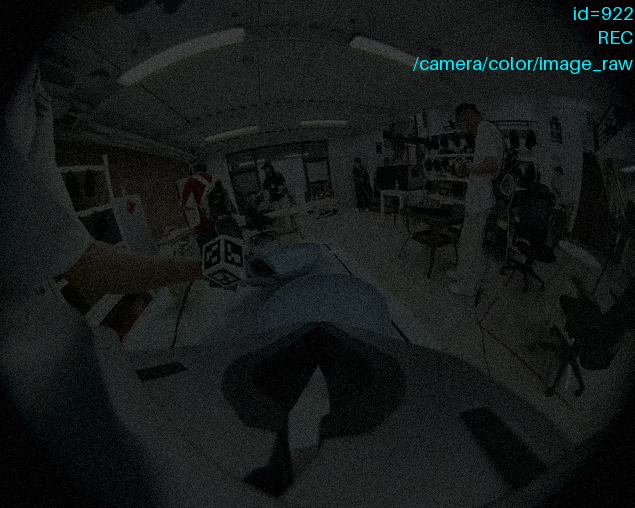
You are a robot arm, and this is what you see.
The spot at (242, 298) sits 0.41 m from the camera.
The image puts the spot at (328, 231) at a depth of 3.30 m.
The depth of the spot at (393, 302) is 0.32 m.
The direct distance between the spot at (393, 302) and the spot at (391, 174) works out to 3.06 m.
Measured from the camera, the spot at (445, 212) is 1.30 m away.
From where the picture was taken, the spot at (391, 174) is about 2.60 m away.
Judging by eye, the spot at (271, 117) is 2.98 m from the camera.
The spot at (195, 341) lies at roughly 0.27 m from the camera.
